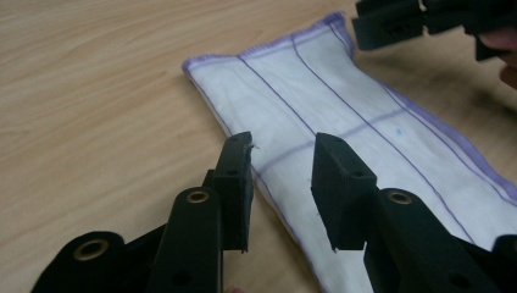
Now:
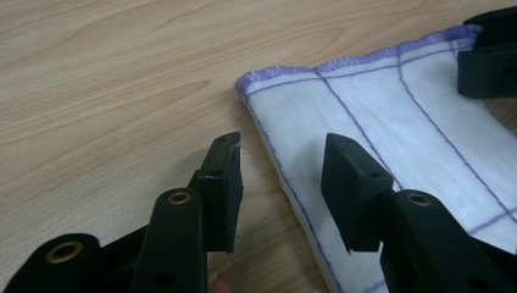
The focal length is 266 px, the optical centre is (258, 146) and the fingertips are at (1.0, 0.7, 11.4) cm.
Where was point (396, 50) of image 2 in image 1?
[291, 36]
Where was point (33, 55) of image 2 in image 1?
[42, 68]
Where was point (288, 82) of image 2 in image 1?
[218, 63]
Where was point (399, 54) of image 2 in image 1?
[293, 38]
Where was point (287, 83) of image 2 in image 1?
[217, 64]
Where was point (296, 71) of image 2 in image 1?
[223, 56]
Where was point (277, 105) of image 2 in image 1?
[212, 78]
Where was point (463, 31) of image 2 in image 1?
[334, 16]
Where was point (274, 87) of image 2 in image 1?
[209, 67]
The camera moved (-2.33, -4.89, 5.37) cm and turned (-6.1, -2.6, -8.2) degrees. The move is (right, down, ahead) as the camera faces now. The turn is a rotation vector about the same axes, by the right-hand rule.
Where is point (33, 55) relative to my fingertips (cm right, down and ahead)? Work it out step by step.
Match in image 1: (42, 68)
Lens distortion: small
With the camera's turn undone = (42, 68) rotated by (6.1, 2.6, 8.2) degrees = (68, 10)
Shift in y = 10 - 55 = -45 px
Pixels from centre = 10 - 146 = -136 px
Depth = (focal length * move down - pixels from centre * move ahead) / shift = (266 * (-4.89) - (-136) * 5.37) / (-45) = (-1300.74 - (-730.32)) / (-45) = -570.42 / (-45) = 12.7 cm
Right of the camera ≈ -10.9 cm
Down from the camera ≈ -4.4 cm
From the fingertips = (right, down, depth) - fingertips = (-10.9, -4.4, 12.7) - (1.0, 0.7, 11.4) = (-11.9, -5.1, 1.3) cm
Between the fingers? no
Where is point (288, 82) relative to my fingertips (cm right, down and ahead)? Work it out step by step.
Match in image 1: (218, 63)
Lens distortion: small
With the camera's turn undone = (218, 63) rotated by (6.1, 2.6, 8.2) degrees = (244, 27)
Shift in y = 27 - 82 = -55 px
Pixels from centre = 27 - 146 = -119 px
Depth = (focal length * move down - pixels from centre * move ahead) / shift = (266 * (-4.89) - (-119) * 5.37) / (-55) = (-1300.74 - (-639.03)) / (-55) = -661.71 / (-55) = 12.0 cm
Right of the camera = (x - centre x) * depth / focal length = (288 - 258) * 12.0 / 266 = 1.4 cm
Down from the camera = (y - centre y) * depth / focal length = (82 - 146) * 12.0 / 266 = -2.9 cm
From the fingertips = (right, down, depth) - fingertips = (1.4, -2.9, 12.0) - (1.0, 0.7, 11.4) = (0.4, -3.6, 0.6) cm
Between the fingers? no
